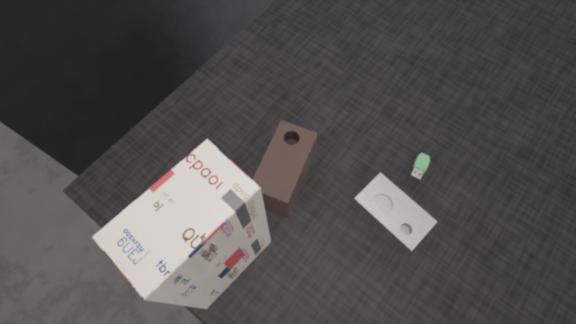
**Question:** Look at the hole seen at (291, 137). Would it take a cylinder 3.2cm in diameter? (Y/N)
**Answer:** N

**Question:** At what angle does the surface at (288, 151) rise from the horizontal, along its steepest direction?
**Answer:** 0°

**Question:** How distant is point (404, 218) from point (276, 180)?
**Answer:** 14.6cm

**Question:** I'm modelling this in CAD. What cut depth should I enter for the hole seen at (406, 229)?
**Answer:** 0.9cm

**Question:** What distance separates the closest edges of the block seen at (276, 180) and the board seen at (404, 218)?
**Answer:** 6.1cm

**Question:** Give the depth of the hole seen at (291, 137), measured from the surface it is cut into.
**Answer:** 1.8cm

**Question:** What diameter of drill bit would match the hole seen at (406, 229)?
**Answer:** 1.3cm

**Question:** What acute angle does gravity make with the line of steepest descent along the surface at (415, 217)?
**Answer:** 90°

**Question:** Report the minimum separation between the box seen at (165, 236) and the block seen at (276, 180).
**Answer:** 1.6cm

